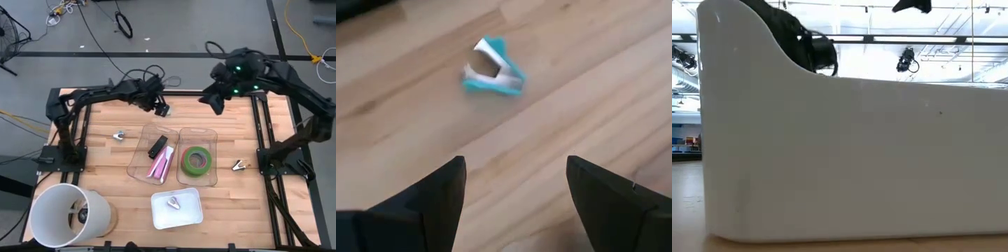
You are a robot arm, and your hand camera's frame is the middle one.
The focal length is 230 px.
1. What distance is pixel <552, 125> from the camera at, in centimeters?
Roughly 22.1 centimeters
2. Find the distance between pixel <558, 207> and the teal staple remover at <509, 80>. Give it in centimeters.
Roughly 13.2 centimeters
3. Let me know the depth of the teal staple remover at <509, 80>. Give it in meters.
Roughly 0.198 meters
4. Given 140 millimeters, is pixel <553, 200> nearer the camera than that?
No
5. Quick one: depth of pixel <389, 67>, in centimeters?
Roughly 18.3 centimeters
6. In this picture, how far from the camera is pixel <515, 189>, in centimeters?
Roughly 21.2 centimeters
